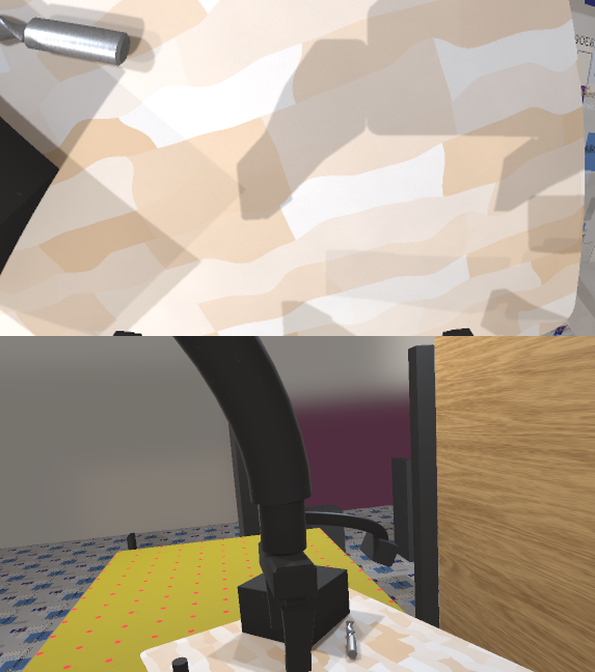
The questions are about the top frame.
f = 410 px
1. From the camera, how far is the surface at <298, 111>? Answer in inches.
~5.6 in.
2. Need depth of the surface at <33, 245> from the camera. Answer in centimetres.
~16.2 cm.
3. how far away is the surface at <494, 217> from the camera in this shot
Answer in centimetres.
~16.4 cm.
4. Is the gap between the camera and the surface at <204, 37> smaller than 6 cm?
No.
